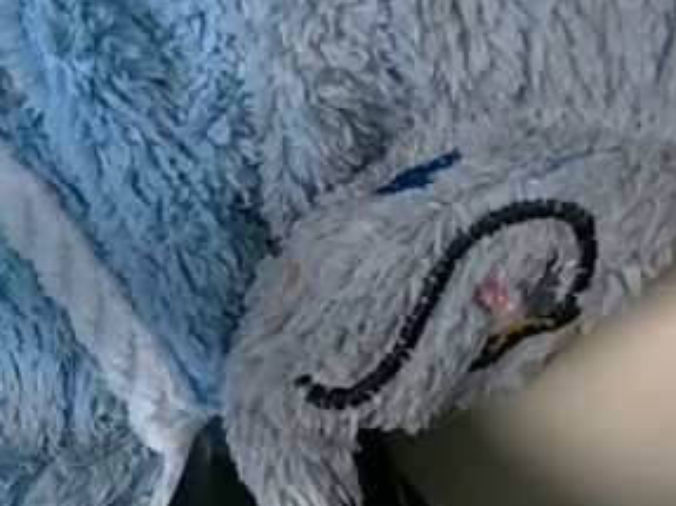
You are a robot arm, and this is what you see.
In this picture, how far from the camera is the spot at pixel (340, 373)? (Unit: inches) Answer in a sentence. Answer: From where the picture was taken, the spot at pixel (340, 373) is about 4 in away.
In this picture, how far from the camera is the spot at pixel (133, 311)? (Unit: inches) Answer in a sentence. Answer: From where the picture was taken, the spot at pixel (133, 311) is about 4 in away.
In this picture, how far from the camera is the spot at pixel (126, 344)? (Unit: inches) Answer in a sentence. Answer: From where the picture was taken, the spot at pixel (126, 344) is about 4 in away.
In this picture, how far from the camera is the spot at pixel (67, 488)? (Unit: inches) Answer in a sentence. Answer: From where the picture was taken, the spot at pixel (67, 488) is about 5 in away.
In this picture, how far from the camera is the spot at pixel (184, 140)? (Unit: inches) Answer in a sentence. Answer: From where the picture was taken, the spot at pixel (184, 140) is about 5 in away.
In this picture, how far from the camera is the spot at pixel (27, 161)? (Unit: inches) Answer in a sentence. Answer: From where the picture was taken, the spot at pixel (27, 161) is about 4 in away.
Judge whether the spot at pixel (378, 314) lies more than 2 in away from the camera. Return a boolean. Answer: True
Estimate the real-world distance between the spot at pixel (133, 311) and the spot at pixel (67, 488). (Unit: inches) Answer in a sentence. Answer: The spot at pixel (133, 311) and the spot at pixel (67, 488) are 1 in apart.
